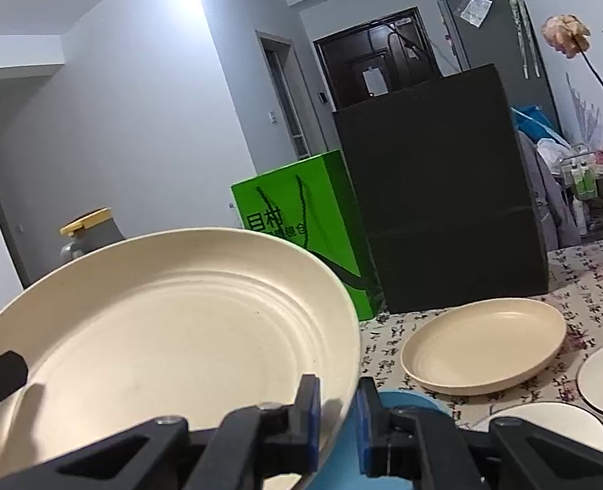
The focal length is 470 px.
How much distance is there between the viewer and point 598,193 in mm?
1878

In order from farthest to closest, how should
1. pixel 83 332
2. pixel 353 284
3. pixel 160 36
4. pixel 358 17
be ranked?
pixel 358 17
pixel 160 36
pixel 353 284
pixel 83 332

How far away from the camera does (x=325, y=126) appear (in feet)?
15.790

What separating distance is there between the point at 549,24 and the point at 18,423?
2.551 ft

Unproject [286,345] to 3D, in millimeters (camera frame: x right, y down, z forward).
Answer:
(-6, 40, 184)

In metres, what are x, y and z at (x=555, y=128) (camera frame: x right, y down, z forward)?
(1.695, -0.822, 2.758)

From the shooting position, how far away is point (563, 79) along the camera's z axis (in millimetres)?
2346

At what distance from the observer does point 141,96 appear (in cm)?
324.9

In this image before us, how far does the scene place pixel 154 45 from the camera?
310.9 centimetres

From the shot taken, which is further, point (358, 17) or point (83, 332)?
point (358, 17)

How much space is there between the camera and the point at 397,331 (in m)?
0.679

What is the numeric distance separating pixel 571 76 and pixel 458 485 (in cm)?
268.4

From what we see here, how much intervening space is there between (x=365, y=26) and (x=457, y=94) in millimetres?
4702

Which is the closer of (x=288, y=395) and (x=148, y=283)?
(x=288, y=395)

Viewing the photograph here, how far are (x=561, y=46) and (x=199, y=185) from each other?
2.946 metres

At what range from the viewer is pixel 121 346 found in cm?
20.6

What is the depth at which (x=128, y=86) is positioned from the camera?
3268 mm
